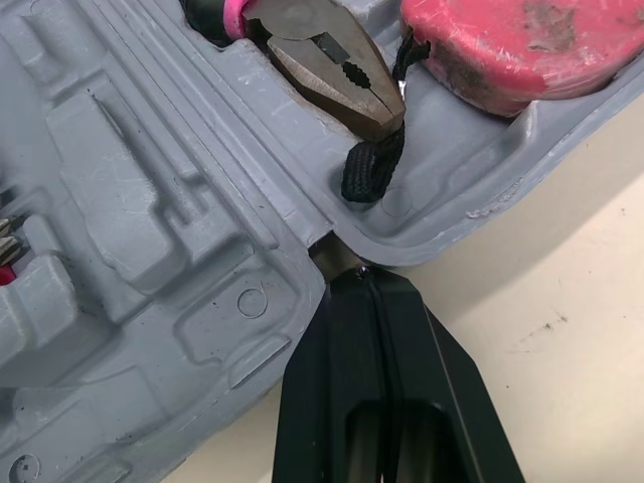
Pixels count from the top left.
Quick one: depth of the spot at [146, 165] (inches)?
Roughly 4.6 in.

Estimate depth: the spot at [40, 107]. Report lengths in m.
Looks like 0.135 m.

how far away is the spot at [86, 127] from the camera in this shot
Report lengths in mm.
That's 115 mm.

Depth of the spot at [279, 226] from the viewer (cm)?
The depth is 9.3 cm.

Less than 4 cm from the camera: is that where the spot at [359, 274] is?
no

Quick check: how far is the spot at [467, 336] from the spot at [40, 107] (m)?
Roughly 0.157 m.

